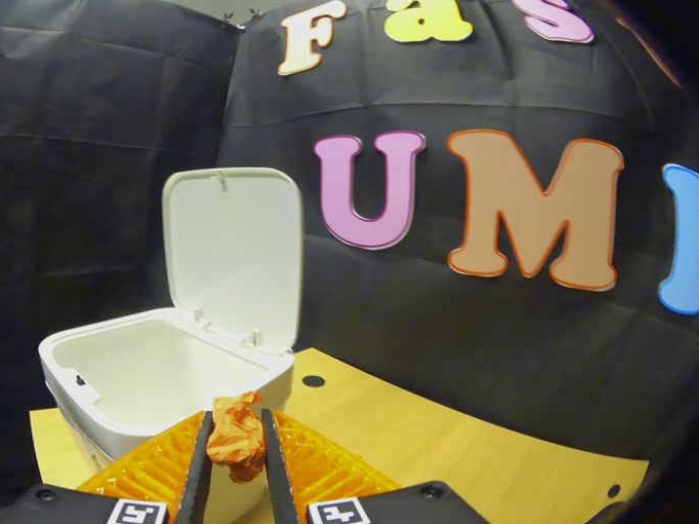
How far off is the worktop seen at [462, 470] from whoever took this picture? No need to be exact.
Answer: 47 cm
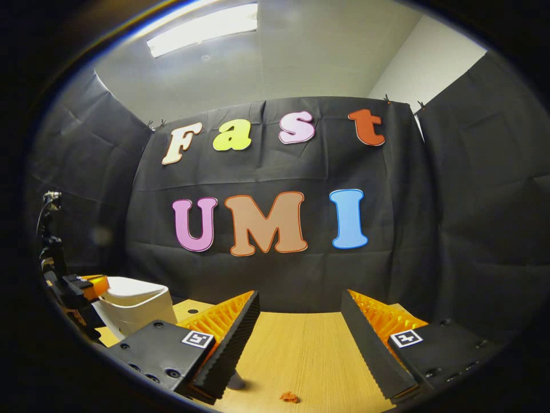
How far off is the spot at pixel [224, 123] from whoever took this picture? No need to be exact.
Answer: 103 cm
